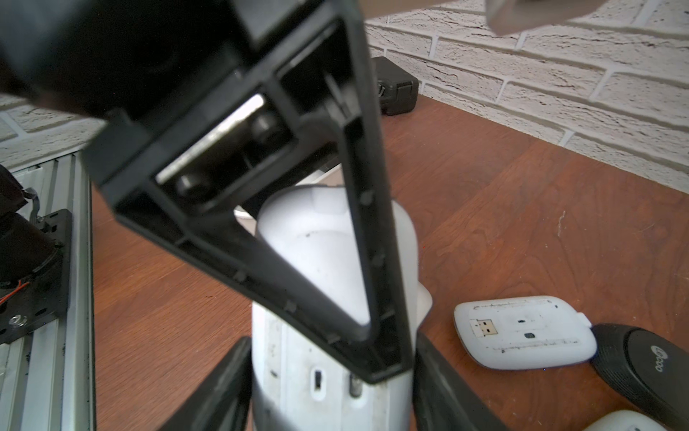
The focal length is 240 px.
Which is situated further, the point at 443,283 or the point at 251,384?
the point at 443,283

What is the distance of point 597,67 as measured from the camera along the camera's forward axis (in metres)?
0.360

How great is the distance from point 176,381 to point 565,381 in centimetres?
34.0

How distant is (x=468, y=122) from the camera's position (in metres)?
0.483

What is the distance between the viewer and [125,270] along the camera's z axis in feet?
0.993

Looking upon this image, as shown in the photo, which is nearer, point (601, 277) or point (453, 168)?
point (601, 277)

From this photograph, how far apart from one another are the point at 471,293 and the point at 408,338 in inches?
9.37

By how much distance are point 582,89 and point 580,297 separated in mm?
327

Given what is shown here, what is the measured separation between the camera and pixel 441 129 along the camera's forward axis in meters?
0.470

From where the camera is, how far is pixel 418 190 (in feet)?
1.200

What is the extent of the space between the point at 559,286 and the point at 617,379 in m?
0.087

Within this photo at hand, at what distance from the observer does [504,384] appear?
0.205 metres

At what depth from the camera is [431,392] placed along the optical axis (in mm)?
77

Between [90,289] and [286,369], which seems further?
[90,289]

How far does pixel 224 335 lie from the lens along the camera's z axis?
9.62 inches

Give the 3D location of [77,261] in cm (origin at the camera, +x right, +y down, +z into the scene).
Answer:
(-33.2, 6.1, 31.3)

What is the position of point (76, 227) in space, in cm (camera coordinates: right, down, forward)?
(-37.5, 2.2, 35.2)
